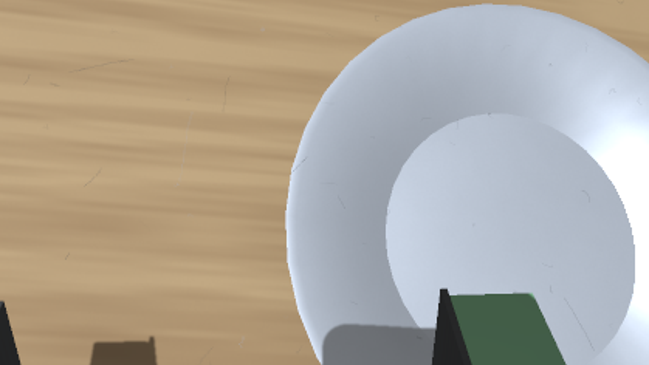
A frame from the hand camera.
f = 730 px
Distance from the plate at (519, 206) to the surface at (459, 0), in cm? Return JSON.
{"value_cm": 7.4}
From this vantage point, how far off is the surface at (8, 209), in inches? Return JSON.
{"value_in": 8.0}
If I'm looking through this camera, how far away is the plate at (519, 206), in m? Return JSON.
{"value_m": 0.235}
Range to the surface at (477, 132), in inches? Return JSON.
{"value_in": 9.4}
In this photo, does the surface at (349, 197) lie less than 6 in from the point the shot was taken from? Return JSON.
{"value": false}
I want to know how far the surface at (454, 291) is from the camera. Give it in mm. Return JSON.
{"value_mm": 223}
